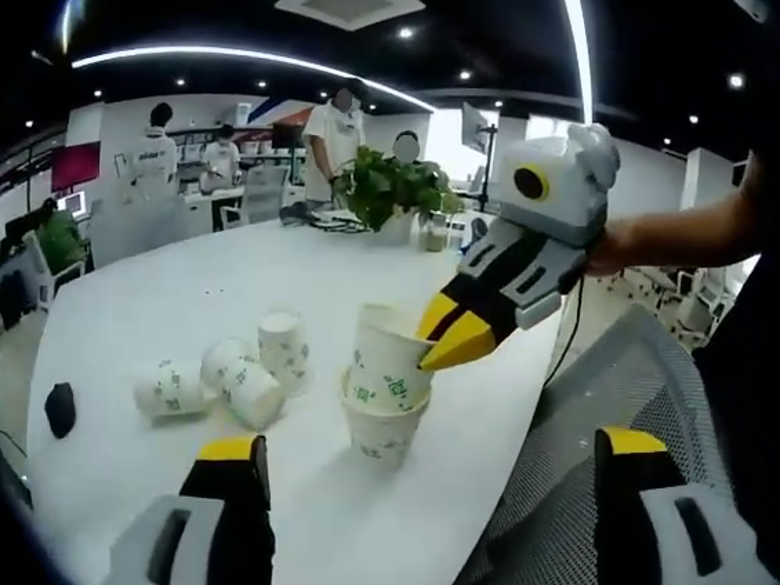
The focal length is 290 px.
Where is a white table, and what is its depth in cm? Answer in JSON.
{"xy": [188, 286], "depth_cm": 49.6}
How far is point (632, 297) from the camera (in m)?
3.31
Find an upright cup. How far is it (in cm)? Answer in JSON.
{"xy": [378, 432], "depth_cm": 20.2}
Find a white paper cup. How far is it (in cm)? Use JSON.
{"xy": [384, 367], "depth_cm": 18.2}
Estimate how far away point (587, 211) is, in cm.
16.4
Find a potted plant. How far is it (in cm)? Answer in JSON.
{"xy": [390, 184], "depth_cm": 79.4}
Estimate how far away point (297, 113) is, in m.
4.83
